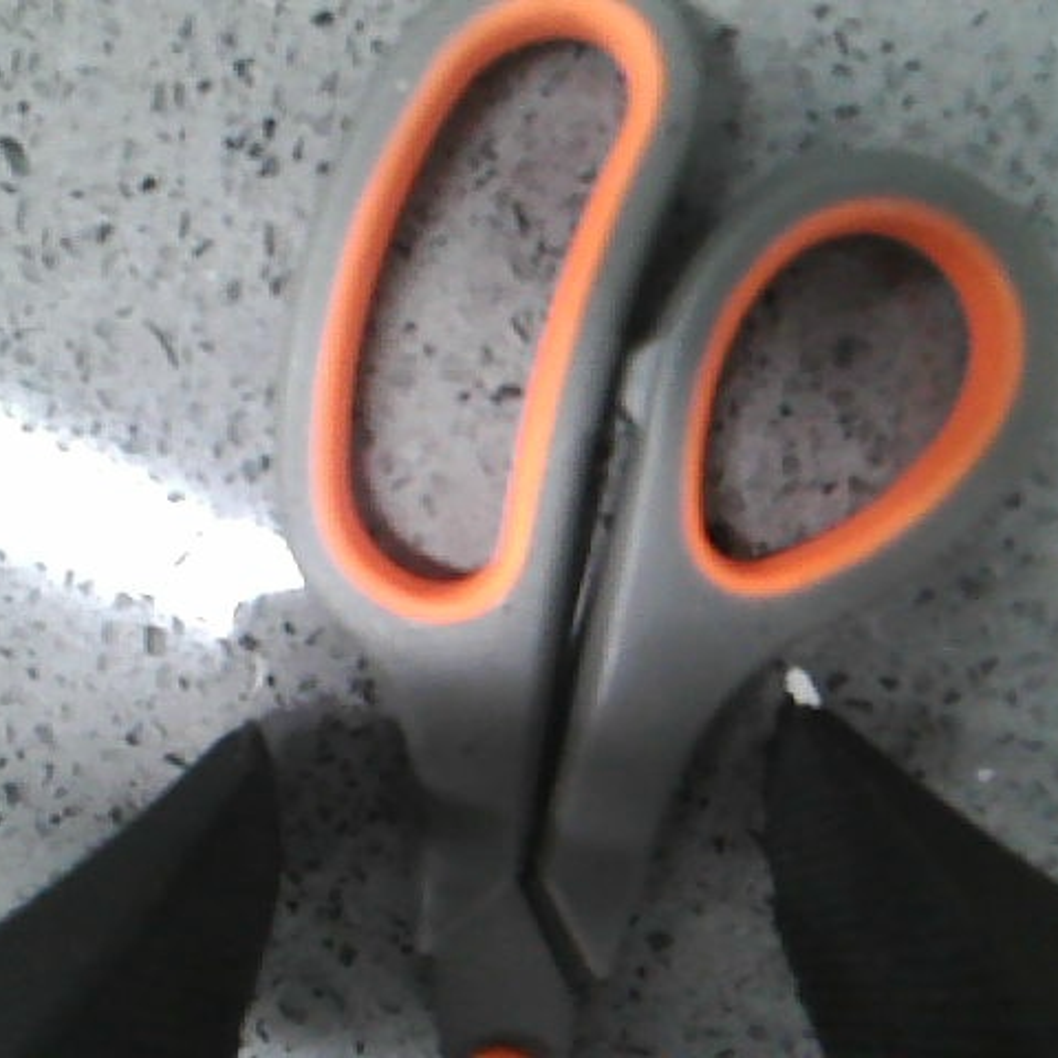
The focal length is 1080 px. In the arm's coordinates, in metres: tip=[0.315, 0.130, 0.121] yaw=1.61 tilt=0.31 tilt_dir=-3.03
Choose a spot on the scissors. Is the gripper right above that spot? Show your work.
Scissors: at (552, 721)
Going straight down, the gripper lands at: (534, 799)
Offset right in the picture ≈ 0.002 m
Offset up in the picture ≈ 0.008 m
Picture right, in the arm's axes = (cos(yaw), sin(yaw)) = (cos(1.61), sin(1.61)) = (-0.039, 0.999)
Picture up, in the arm's axes = (-sin(yaw), cos(yaw)) = (-0.999, -0.039)
Move = offset right × picture right + offset up × picture up = 0.002 × (-0.039, 0.999) + 0.008 × (-0.999, -0.039) = (-0.008, 0.002) m
New position = tip + move = (0.315, 0.130) + (-0.008, 0.002) = (0.307, 0.132) m
Length of the move = √((-0.008)² + 0.002²) = 0.008 m
Lined up (within 0.02 m)? 0.008 < 0.02, so yes
